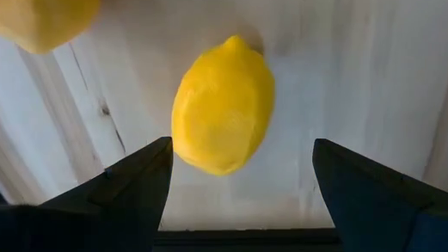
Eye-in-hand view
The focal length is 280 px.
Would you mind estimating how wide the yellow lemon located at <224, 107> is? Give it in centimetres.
Approximately 4.2 centimetres.
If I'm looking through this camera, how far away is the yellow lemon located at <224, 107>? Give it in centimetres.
Approximately 11.2 centimetres.
